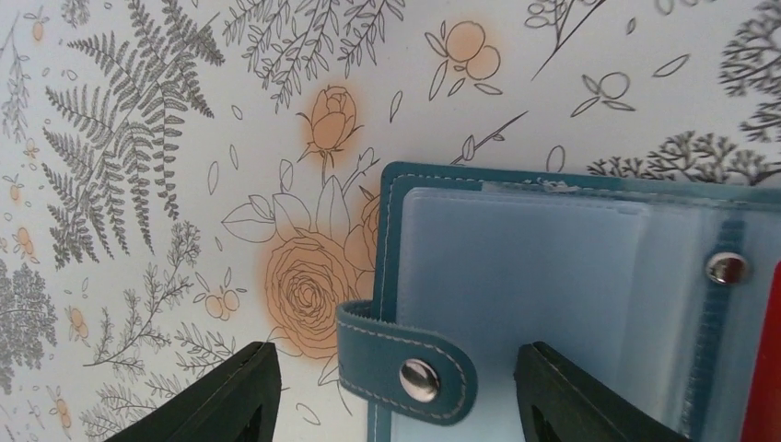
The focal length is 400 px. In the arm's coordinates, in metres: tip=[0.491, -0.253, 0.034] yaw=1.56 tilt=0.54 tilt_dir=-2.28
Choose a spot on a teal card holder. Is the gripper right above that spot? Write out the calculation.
Teal card holder: pixel (530, 257)
Spot straight below the gripper: (399, 364)
Gap right in the picture ≈ 0.028 m
Gap up in the picture ≈ 0.025 m
Picture right, in the arm's axes = (cos(yaw), sin(yaw)) = (cos(1.56), sin(1.56)) = (0.011, 1.000)
Picture up, in the arm's axes = (-sin(yaw), cos(yaw)) = (-1.000, 0.011)
Move = gap right × picture right + gap up × picture up = 0.028 × (0.011, 1.000) + 0.025 × (-1.000, 0.011) = (-0.025, 0.028) m
Target = tip + move = (0.491, -0.253) + (-0.025, 0.028) = (0.466, -0.225) m
Distance to move = √((-0.025)² + 0.028²) = 0.038 m
Lined up (within 0.02 m)? 0.038 ≥ 0.02, so no
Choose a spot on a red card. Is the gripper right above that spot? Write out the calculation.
Red card: pixel (763, 413)
Spot straight below the gripper: (399, 364)
Gap right in the picture ≈ 0.073 m
Gap up in the picture ≈ -0.005 m
Picture right, in the arm's axes = (cos(yaw), sin(yaw)) = (cos(1.56), sin(1.56)) = (0.011, 1.000)
Picture up, in the arm's axes = (-sin(yaw), cos(yaw)) = (-1.000, 0.011)
Move = gap right × picture right + gap up × picture up = 0.073 × (0.011, 1.000) + (-0.005) × (-1.000, 0.011) = (0.006, 0.073) m
Target = tip + move = (0.491, -0.253) + (0.006, 0.073) = (0.497, -0.180) m
Distance to move = √(0.006² + 0.073²) = 0.073 m
Lined up (within 0.02 m)? 0.073 ≥ 0.02, so no
